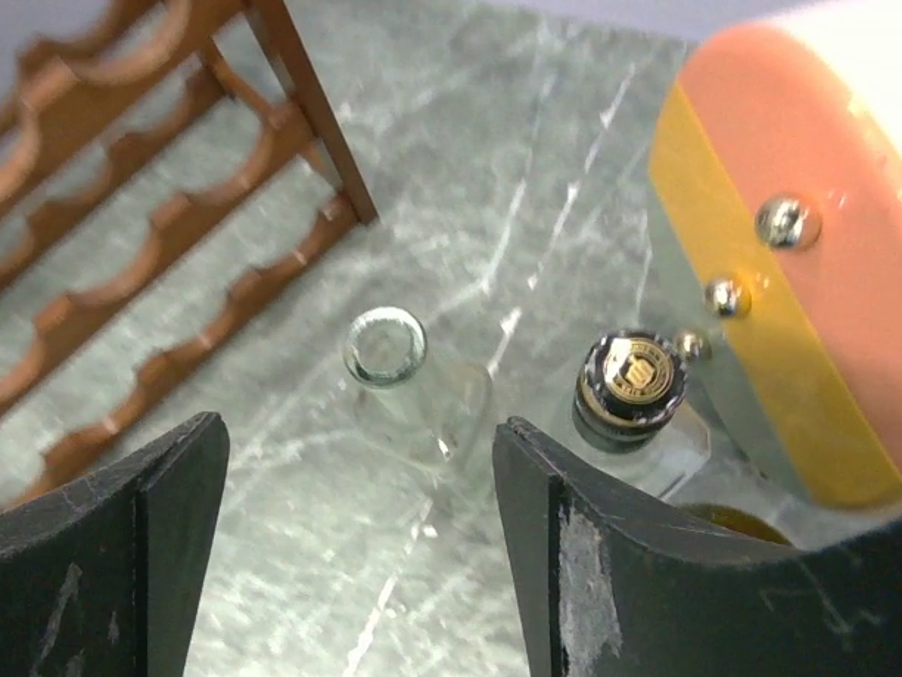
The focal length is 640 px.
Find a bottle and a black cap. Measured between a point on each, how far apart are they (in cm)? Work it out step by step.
Bottle: at (622, 419), depth ≈ 17.9 cm
Black cap: at (631, 379), depth ≈ 17.7 cm
Offset across the image ≈ 1.1 cm
Depth offset = 17.9 - 17.7 = 0.2 cm
Straight-line distance = sqrt(offset across the image^2 + depth offset^2) = sqrt(1.1^2 + 0.2^2) = 1.1 cm
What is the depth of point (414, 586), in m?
0.438
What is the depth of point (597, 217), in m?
0.495
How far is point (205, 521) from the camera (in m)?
0.135
